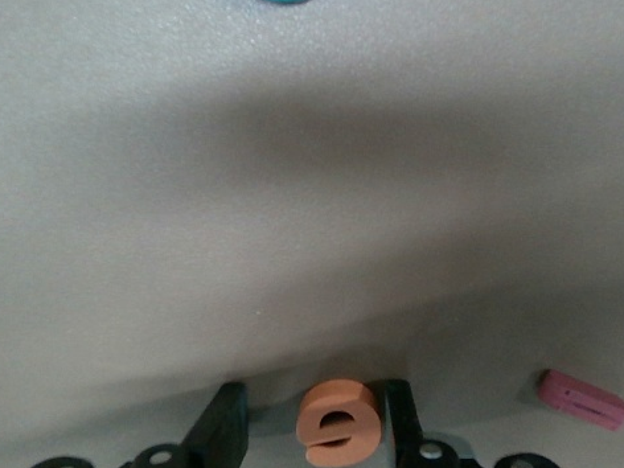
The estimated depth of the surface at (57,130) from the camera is 133mm.
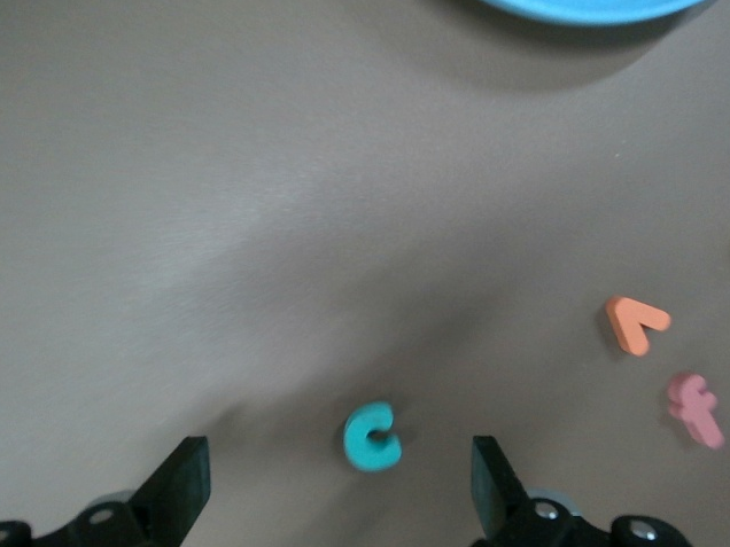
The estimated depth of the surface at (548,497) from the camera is 190mm.
